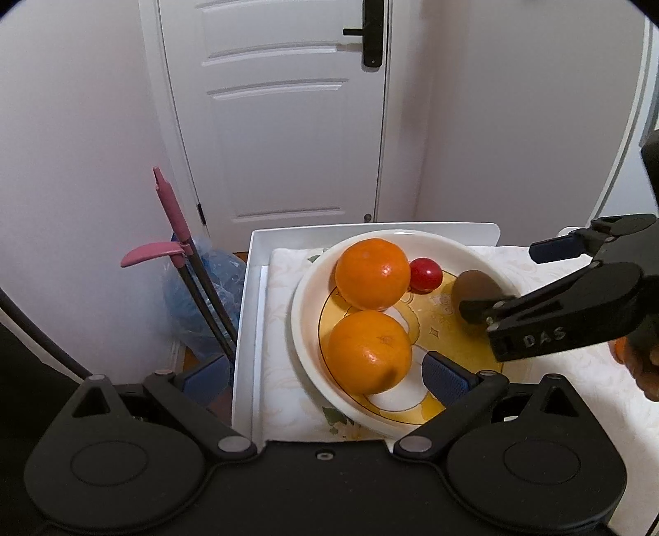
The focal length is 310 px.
the point at (146, 159) depth (from camera) (millimetres)	838
the point at (199, 155) depth (from camera) (millimetres)	1042
the point at (391, 142) depth (from camera) (millimetres)	1081
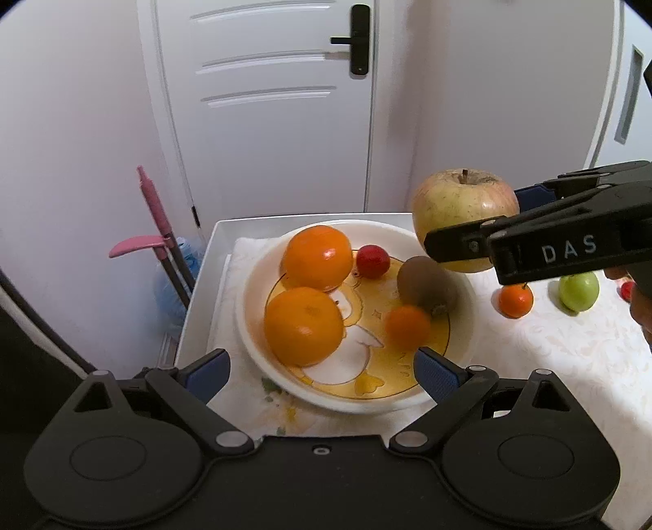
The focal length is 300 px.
the point at (176, 67) depth (from camera) (millimetres)	794
the point at (527, 248) depth (from camera) (millimetres)	85
the point at (519, 362) depth (from camera) (millimetres)	227
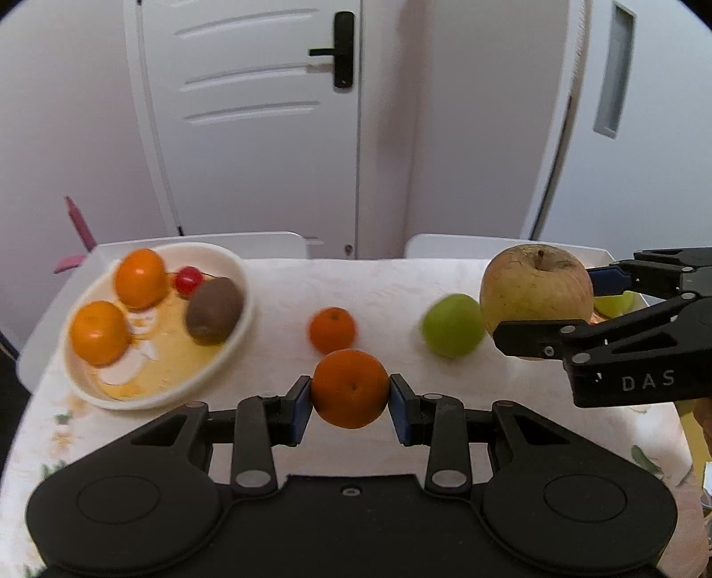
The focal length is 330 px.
the point at (159, 206) depth (from camera) (millimetres)	1173
the point at (549, 227) depth (from camera) (millimetres)	403
the point at (196, 348) depth (from camera) (millimetres)	259
